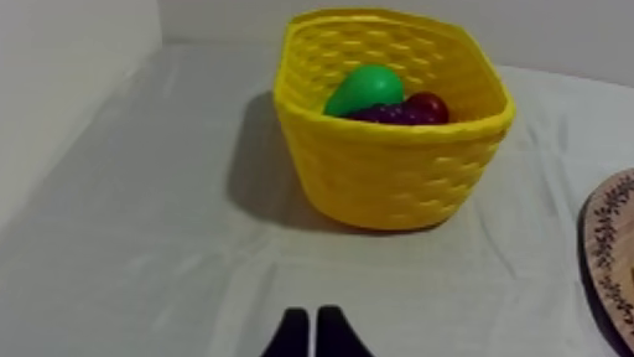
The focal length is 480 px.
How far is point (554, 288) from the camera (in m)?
0.338
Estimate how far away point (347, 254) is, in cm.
37.8
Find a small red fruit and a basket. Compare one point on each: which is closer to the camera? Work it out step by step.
Small red fruit: pixel (429, 108), depth: about 44.8 cm
Basket: pixel (393, 149), depth: about 31.9 cm
Depths: 31.9 < 44.8
Closer to the camera: basket
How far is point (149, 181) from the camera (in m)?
0.466
